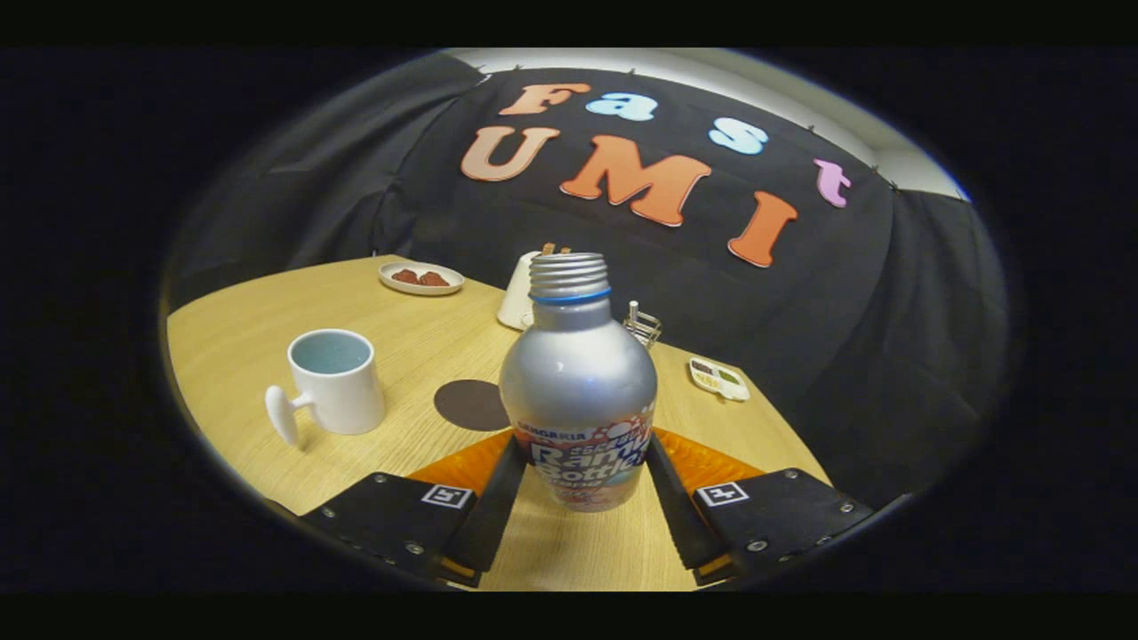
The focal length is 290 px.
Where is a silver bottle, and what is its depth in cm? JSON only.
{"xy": [578, 382], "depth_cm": 9.5}
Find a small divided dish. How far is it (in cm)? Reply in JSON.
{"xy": [718, 379], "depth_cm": 67.1}
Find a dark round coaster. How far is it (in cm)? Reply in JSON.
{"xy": [469, 404], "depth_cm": 30.3}
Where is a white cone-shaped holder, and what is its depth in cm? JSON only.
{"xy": [517, 302], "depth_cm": 54.4}
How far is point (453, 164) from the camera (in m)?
0.772
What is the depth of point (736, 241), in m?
0.720
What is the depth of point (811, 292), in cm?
71.3
